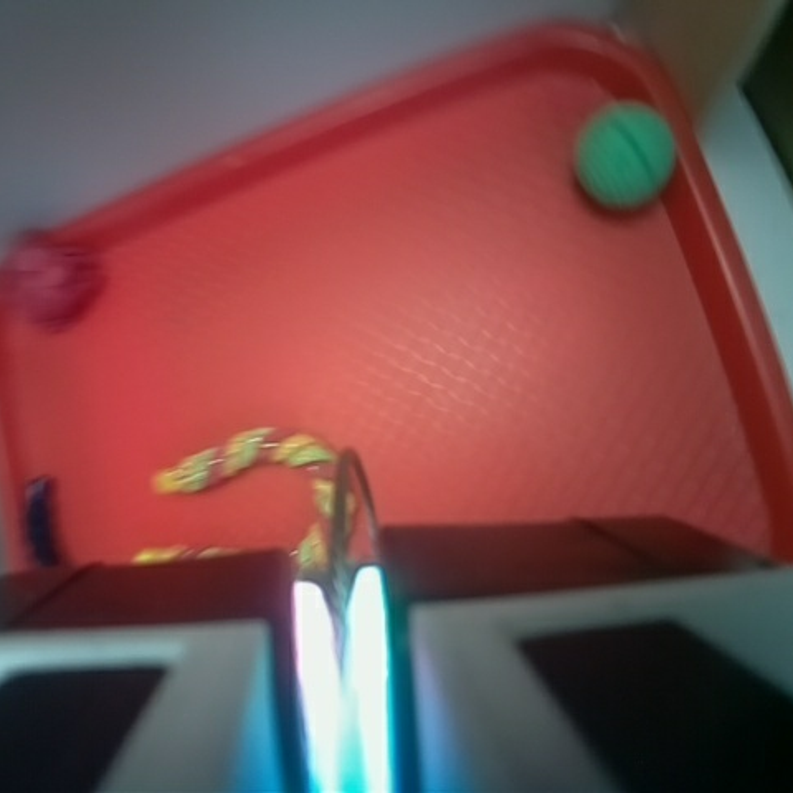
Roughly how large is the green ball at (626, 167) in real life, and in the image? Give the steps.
Real span ≈ 4.3 cm
Edge pixels: (626, 103), (626, 208)
Span in pixels = 208 − 103 = 105 px
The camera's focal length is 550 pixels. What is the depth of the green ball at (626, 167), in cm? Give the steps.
Distance = focal length × real span ÷ span in pixels = 550 × 4.3 ÷ 105 = 22.5 cm
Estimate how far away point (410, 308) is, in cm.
26.9
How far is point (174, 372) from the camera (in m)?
0.298
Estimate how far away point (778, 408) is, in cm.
21.3
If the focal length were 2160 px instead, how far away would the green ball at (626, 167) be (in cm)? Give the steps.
Distance = focal length × real span ÷ span in pixels = 2160 × 4.3 ÷ 105 = 88.5 cm
